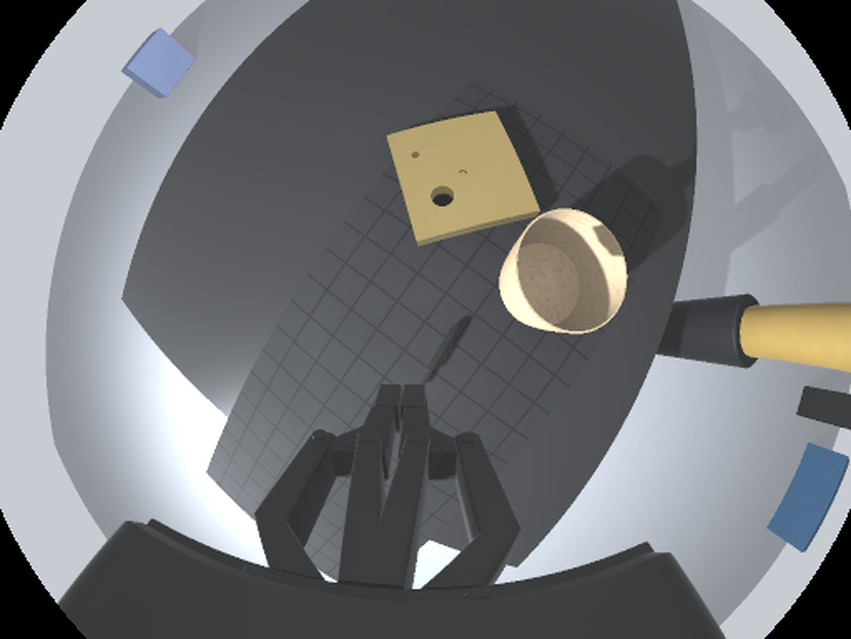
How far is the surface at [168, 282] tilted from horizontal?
About 0°
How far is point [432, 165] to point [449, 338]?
About 15.0 cm
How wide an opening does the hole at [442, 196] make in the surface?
About 2.0 cm
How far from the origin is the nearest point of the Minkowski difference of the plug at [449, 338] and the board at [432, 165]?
About 7.2 cm
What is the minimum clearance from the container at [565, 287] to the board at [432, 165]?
About 2.2 cm
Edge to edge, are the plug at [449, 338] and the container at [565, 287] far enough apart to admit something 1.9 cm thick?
Yes
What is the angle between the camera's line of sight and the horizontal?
About 85°
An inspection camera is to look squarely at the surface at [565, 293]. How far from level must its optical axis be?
About 90°
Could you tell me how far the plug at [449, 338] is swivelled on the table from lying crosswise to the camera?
About 59°
